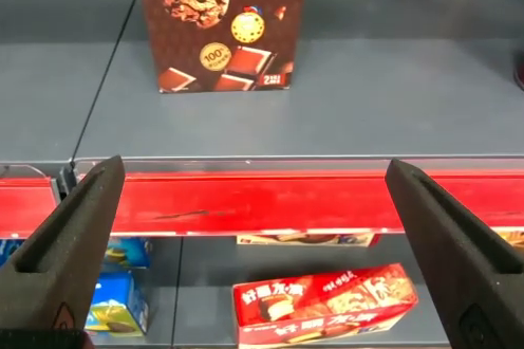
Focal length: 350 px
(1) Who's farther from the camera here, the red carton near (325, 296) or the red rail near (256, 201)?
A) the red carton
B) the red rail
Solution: A
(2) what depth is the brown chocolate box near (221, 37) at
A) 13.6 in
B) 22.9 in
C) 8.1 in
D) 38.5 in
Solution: C
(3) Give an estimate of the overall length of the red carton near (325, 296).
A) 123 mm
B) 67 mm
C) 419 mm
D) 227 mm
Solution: D
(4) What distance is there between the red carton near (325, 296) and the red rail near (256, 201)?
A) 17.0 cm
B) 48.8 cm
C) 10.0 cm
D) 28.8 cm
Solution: D
